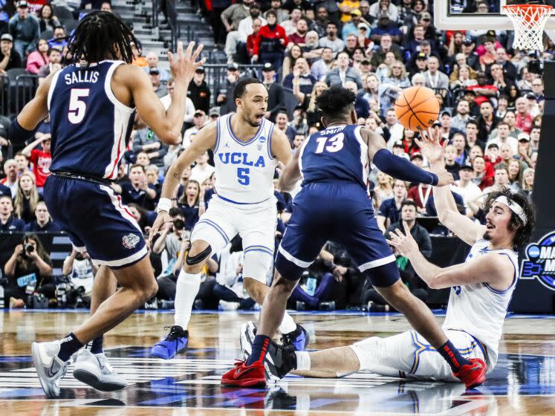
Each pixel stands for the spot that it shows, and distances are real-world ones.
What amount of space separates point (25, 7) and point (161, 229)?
27.0ft

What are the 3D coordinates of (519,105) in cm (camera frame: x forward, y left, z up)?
(1803, -431, 182)

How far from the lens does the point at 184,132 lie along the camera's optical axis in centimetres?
1861

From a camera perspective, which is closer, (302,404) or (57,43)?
(302,404)

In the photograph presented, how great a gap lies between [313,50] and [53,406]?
15.3m

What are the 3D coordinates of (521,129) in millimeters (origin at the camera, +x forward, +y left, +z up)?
(17889, -4312, 1383)

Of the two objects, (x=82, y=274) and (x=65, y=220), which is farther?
(x=82, y=274)

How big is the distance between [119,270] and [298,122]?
11443mm

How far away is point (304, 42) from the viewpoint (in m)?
21.1

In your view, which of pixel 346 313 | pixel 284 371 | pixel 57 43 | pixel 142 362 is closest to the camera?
pixel 284 371

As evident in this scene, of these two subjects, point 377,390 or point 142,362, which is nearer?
point 377,390

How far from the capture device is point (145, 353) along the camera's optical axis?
9.17m

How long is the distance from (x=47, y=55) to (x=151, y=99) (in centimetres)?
1453

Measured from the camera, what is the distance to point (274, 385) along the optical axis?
713 centimetres

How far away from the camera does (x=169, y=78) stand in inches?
782

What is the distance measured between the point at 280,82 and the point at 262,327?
516 inches

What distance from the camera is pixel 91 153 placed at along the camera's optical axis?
663 cm

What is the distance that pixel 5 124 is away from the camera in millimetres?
18533

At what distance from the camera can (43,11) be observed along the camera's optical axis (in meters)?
21.4

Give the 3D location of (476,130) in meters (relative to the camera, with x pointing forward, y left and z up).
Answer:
(17.41, -3.42, 1.33)

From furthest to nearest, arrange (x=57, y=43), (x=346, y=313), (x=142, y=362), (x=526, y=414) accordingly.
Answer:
1. (x=57, y=43)
2. (x=346, y=313)
3. (x=142, y=362)
4. (x=526, y=414)

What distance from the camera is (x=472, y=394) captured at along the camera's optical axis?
21.8 feet

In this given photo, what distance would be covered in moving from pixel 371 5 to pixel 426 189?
29.6ft
